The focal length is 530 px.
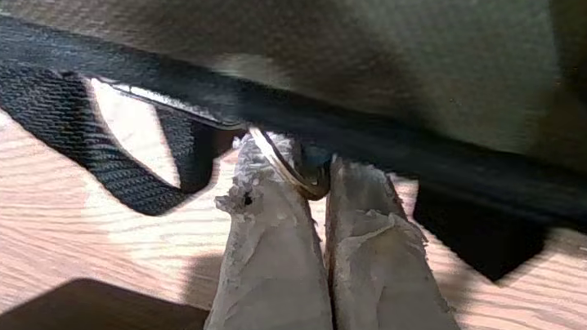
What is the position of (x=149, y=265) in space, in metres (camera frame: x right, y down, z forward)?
(-0.095, 0.067, 0.344)

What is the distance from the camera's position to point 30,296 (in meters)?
0.388

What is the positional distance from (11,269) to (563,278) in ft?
1.190

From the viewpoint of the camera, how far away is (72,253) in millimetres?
356

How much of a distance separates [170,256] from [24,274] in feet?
0.419

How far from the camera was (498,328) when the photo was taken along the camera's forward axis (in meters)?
0.311

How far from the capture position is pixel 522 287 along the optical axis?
0.294 m

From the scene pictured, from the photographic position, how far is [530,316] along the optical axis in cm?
30.1

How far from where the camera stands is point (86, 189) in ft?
1.071

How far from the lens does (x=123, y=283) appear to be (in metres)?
0.359

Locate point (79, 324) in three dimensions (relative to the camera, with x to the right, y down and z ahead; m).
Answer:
(-0.162, 0.121, 0.392)

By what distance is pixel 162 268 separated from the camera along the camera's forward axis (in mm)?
343

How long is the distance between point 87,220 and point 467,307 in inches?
9.45

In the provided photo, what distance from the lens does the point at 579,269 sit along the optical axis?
28.1cm

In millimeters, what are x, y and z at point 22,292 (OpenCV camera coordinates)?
(-205, 96, 387)
